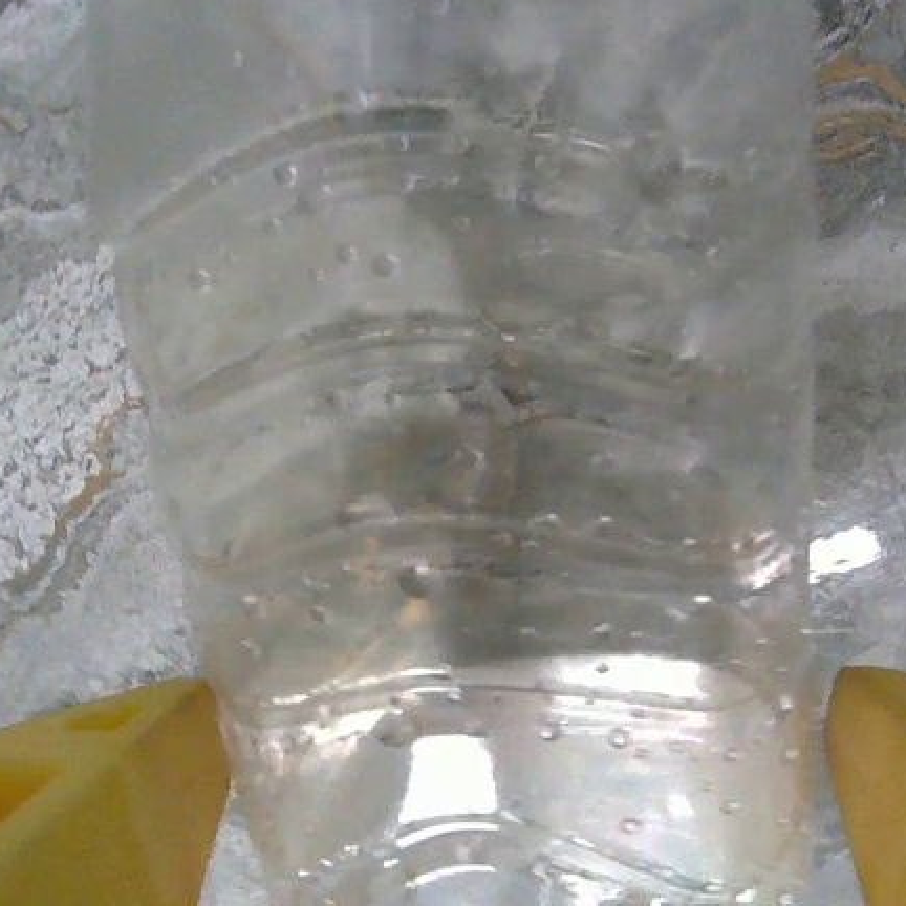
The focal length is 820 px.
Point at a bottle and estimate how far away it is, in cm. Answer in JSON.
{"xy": [449, 170], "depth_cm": 11.3}
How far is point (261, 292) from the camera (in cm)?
12.1
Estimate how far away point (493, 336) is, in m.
0.12
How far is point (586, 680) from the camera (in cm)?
12.4
